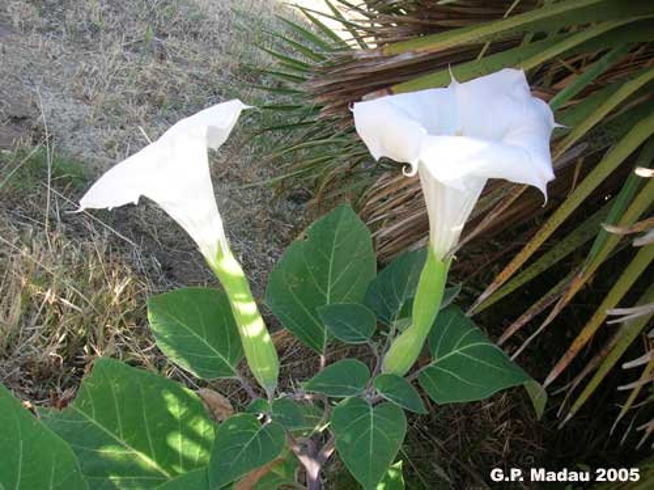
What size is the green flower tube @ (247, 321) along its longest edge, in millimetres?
87 mm
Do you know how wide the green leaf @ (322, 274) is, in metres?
0.056 m
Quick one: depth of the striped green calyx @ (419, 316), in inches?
28.8 in
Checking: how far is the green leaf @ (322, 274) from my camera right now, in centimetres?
82.8 cm
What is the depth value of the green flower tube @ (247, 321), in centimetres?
76.0 cm
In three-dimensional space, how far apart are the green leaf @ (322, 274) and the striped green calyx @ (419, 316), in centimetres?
11.2 cm
